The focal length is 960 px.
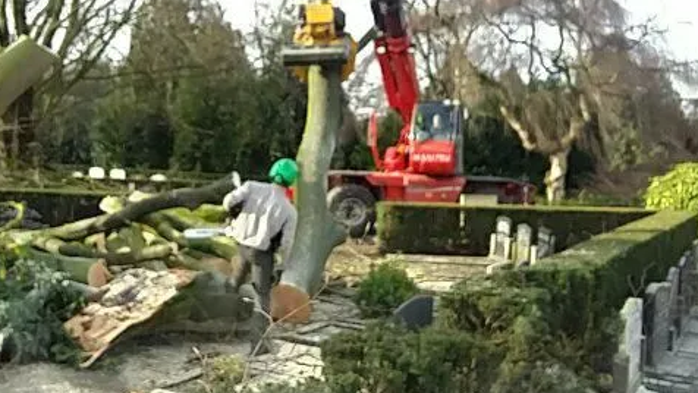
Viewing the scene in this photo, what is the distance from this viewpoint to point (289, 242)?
800 cm

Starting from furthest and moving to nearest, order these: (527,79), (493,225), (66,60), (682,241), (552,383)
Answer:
1. (527,79)
2. (66,60)
3. (493,225)
4. (682,241)
5. (552,383)

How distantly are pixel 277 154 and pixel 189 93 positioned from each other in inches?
117

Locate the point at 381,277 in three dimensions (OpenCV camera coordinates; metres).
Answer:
(0.32, 0.81, 9.60)

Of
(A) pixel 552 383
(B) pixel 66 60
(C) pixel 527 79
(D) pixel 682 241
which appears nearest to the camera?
(A) pixel 552 383

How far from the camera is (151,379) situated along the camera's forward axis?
6.65 meters

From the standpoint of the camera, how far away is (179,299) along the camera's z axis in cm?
756

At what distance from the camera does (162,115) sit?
1072 inches

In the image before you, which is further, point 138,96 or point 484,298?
point 138,96

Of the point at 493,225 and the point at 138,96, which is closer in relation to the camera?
the point at 493,225

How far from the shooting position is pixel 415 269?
14.1 meters

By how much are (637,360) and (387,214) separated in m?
9.44

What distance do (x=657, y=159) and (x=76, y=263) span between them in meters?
20.8

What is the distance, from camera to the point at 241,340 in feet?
26.5

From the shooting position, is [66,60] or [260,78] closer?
[66,60]

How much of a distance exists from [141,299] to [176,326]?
472 mm

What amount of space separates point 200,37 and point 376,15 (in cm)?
1088

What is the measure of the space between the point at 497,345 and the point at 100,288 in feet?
14.8

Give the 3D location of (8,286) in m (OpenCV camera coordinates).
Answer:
(-2.50, 0.66, 6.92)

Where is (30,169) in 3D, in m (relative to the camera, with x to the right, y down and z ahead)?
(-6.73, -0.57, 19.87)

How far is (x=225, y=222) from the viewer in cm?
1147

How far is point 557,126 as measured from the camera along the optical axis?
87.3 ft

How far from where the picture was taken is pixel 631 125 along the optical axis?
84.1 feet
